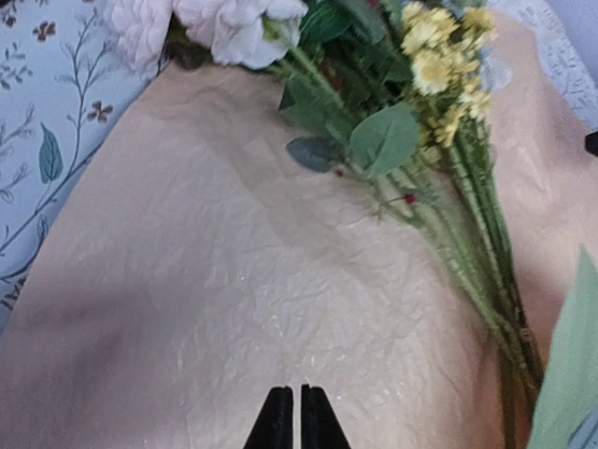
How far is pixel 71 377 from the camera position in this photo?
0.134 meters

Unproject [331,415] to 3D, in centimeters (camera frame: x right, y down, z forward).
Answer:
(0.8, 4.4, 7.7)

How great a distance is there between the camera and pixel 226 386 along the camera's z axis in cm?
15.7

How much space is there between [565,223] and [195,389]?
0.338 metres

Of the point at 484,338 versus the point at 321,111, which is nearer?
the point at 321,111

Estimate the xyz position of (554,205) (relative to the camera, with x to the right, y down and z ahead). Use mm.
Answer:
(238, -17, 285)

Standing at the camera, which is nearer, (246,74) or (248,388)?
(248,388)

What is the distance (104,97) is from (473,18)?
0.729ft

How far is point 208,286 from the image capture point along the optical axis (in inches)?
6.54

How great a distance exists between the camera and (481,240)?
0.206 metres

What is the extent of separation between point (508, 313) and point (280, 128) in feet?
0.598

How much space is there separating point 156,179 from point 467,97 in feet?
0.581

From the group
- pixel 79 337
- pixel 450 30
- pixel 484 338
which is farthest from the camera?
pixel 484 338

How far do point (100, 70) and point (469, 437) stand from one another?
31.6 centimetres

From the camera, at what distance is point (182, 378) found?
0.151m

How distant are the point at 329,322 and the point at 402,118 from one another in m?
0.105

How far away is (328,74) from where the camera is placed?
0.190 m

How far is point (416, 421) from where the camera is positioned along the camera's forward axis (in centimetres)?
18.3

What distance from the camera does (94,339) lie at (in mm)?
142

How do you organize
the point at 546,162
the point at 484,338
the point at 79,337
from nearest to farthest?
the point at 79,337 → the point at 484,338 → the point at 546,162

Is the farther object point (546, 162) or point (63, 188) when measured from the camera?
point (546, 162)

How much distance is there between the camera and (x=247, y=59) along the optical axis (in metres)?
0.170

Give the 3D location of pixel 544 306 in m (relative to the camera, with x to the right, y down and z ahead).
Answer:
(0.198, 0.067, 0.246)
